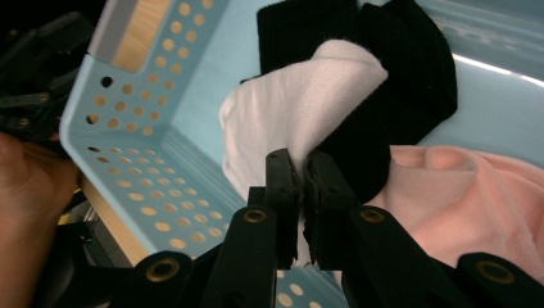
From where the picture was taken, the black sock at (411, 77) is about 14.3 centimetres away.
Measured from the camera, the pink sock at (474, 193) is 13.1 centimetres away.
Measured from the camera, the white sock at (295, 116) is 12.2 centimetres away.
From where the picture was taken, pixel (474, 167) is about 12.8 centimetres away.
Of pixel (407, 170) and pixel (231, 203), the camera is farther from pixel (231, 203).
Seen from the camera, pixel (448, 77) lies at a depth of 14.2 centimetres.
